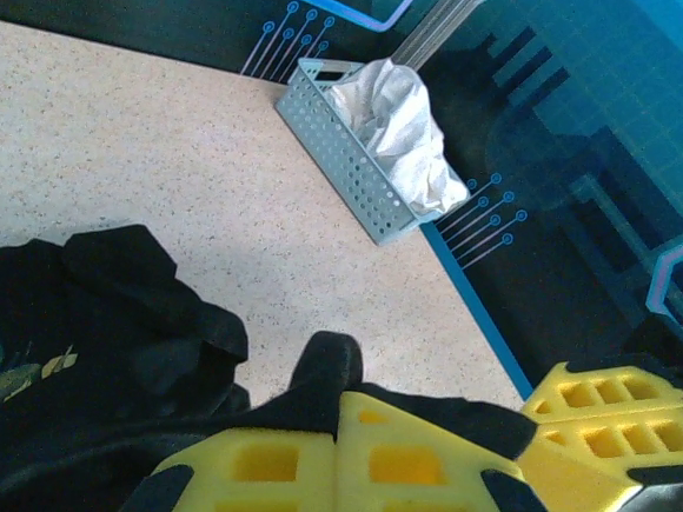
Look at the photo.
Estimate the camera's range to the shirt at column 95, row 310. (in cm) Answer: 30.1 cm.
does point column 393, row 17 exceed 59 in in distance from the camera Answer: No.
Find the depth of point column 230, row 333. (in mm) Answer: 363 mm.
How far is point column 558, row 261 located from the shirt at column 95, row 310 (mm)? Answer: 626 mm.
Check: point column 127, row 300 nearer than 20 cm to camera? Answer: No.
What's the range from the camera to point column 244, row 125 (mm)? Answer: 622 mm.
